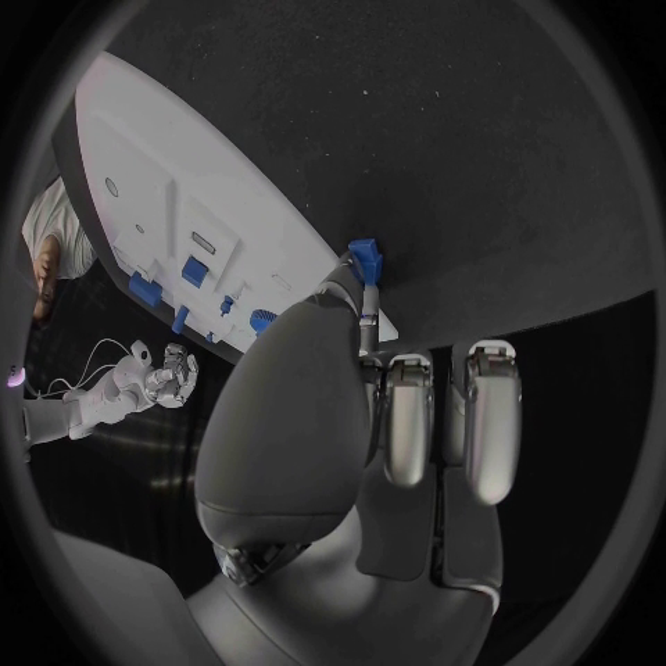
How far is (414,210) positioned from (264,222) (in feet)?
0.328

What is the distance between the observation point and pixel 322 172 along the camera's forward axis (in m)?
0.089

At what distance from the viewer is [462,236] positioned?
9.4 centimetres

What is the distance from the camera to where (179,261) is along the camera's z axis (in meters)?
0.168

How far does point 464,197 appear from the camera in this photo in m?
0.076

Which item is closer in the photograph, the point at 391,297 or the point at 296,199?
the point at 296,199

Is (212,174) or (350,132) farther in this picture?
(212,174)

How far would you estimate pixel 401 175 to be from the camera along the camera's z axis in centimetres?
8.0

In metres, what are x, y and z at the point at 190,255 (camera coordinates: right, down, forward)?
(-0.144, -0.063, 0.149)

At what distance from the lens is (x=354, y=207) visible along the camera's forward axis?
10.2cm

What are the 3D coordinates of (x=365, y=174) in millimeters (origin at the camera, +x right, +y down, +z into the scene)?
(17, -68, 85)

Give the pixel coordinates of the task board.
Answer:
[181,182]

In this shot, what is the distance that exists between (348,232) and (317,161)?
0.043m

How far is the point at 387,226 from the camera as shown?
0.106 meters

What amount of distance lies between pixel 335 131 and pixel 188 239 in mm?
147

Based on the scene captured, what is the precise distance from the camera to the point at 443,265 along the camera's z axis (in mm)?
115

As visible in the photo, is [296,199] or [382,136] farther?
[296,199]

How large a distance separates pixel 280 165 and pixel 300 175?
0.49 inches
